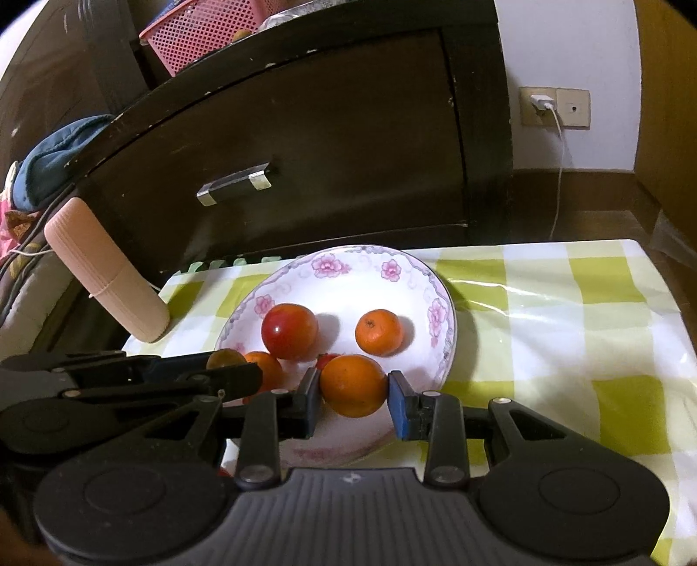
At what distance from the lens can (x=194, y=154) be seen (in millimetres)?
294

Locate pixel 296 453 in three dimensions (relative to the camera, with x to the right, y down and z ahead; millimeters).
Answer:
(-33, 92, 181)

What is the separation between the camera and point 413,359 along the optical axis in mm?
212

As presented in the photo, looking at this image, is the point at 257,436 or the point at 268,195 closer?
the point at 257,436

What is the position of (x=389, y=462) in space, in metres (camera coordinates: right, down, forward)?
(0.023, 0.097, 0.181)

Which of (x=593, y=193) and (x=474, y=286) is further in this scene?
(x=593, y=193)

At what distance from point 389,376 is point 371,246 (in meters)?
0.151

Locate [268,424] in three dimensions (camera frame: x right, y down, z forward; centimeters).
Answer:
(-2.1, 3.1, 7.8)

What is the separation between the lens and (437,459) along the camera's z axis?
0.206 ft

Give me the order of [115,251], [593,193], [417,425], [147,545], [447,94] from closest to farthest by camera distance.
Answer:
[147,545] → [417,425] → [447,94] → [115,251] → [593,193]

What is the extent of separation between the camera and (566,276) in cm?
21.1

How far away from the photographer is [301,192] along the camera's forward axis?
32.2 cm

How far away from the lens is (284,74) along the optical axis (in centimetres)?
22.5

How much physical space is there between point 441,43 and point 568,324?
0.232 m

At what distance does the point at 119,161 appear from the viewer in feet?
0.984

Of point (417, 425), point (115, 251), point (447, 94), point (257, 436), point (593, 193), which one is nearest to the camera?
point (257, 436)

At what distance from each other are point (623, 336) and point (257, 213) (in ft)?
1.207

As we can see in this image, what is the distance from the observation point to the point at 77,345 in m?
0.353

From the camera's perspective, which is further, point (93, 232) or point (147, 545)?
point (93, 232)

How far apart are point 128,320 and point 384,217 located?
12.08 inches

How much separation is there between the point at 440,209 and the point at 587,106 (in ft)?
1.815

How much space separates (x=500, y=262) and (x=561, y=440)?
0.206 meters

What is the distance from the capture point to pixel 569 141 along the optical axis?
0.540 meters
